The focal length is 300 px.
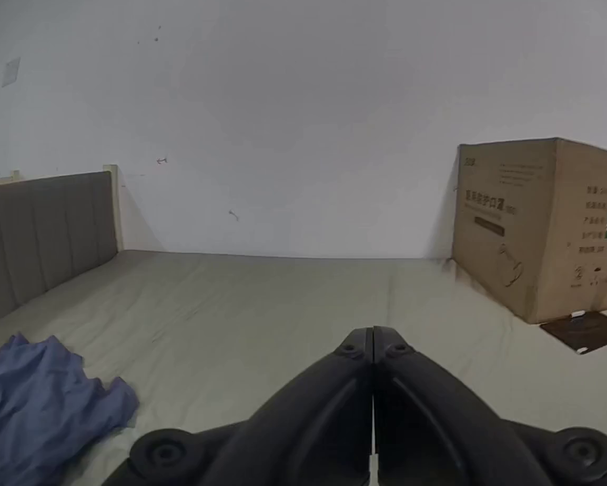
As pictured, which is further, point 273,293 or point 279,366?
point 273,293

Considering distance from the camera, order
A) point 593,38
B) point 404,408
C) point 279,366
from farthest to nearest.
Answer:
1. point 593,38
2. point 279,366
3. point 404,408

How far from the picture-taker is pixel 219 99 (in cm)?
109.7

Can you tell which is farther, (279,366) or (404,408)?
(279,366)

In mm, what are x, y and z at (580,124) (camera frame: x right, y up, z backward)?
(1337, 565, -933)

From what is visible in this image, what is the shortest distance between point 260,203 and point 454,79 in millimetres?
955

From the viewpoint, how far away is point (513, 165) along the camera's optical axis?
0.691 metres

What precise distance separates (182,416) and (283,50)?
1198mm

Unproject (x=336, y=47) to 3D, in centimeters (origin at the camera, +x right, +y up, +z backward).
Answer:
(9.7, 76.4, -100.2)

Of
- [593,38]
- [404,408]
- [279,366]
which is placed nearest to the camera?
[404,408]

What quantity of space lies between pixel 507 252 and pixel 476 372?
43.7 cm

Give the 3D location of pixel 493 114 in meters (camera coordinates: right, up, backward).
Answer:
(0.791, 0.542, -1.004)

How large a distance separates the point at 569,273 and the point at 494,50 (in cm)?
101.0

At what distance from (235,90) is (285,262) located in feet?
2.331

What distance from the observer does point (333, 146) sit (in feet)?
3.655

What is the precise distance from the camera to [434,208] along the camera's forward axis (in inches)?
45.08

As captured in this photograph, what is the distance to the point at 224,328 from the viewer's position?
2.270ft

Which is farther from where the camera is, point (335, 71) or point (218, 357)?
point (335, 71)

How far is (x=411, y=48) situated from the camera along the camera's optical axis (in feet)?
3.180

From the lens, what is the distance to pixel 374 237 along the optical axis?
3.923 ft

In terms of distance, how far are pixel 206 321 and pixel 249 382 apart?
0.255 metres

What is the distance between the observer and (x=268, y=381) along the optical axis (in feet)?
1.707

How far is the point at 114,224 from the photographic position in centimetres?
121.4
